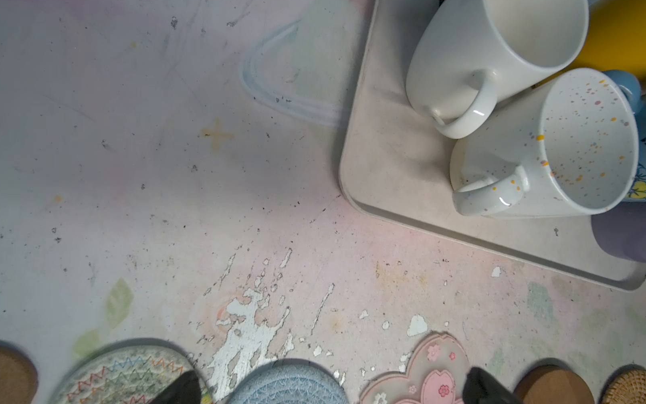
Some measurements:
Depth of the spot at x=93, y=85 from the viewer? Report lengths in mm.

206 millimetres

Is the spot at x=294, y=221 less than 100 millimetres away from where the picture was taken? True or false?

False

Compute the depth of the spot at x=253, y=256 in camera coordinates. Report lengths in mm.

217 millimetres

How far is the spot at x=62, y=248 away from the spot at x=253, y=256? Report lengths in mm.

127 millimetres

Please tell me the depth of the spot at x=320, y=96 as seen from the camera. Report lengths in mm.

243 millimetres

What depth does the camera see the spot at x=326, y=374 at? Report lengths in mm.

218 millimetres

